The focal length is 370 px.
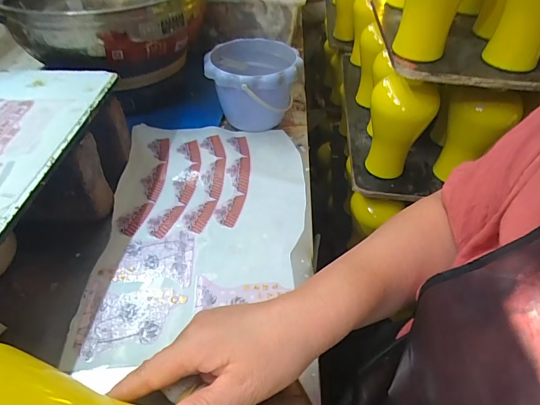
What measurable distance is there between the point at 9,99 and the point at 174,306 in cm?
32.9

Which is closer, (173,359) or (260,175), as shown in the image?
(173,359)

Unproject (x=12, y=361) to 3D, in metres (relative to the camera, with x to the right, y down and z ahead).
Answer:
(-0.152, 0.094, 0.219)

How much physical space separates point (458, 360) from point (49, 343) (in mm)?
368

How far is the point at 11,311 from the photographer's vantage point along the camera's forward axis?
0.386 m

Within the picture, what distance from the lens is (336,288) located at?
0.889 ft

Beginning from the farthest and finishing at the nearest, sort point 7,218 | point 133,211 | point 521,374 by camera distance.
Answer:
point 133,211 > point 7,218 > point 521,374

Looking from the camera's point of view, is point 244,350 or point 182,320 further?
point 182,320

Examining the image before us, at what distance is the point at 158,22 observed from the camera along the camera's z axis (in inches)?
21.06

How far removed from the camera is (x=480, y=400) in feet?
0.639

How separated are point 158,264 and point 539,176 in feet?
1.243

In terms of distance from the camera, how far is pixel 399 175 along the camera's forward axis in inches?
26.89

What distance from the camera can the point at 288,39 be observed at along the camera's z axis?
866 millimetres

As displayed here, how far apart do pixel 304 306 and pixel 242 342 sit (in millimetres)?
50

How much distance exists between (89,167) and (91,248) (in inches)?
3.95

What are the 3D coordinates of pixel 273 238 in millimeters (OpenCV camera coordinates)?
(4, 47, 473)

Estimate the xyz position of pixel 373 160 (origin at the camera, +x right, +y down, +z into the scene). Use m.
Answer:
(0.189, -0.076, 0.675)

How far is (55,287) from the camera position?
1.376 ft

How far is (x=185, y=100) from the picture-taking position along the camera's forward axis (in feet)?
2.350

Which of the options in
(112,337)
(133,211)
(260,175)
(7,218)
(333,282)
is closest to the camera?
(333,282)

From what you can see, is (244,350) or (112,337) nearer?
(244,350)

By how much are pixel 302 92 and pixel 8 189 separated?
1.850ft

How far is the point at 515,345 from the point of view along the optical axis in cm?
18.6
